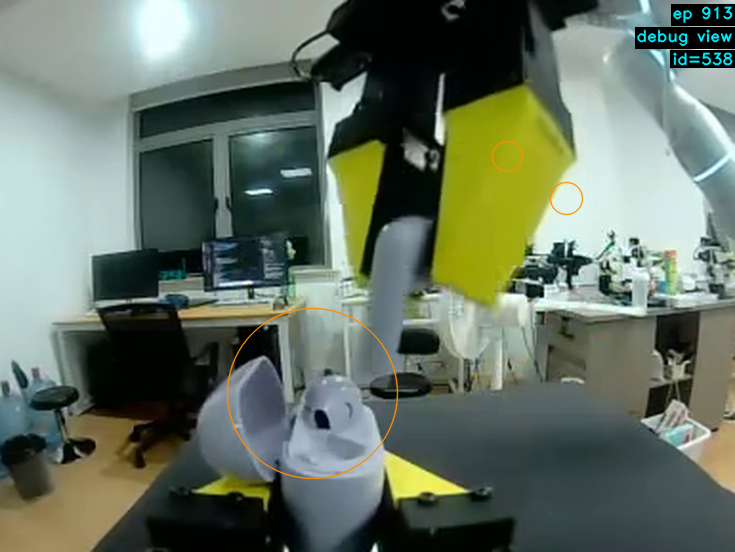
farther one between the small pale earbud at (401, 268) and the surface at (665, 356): the surface at (665, 356)
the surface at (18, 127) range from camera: 170 cm
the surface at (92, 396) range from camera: 238 cm
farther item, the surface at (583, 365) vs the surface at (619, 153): the surface at (619, 153)
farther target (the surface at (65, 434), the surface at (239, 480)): the surface at (65, 434)
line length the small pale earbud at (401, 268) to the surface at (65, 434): 254 cm
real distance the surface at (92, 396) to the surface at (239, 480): 316 cm
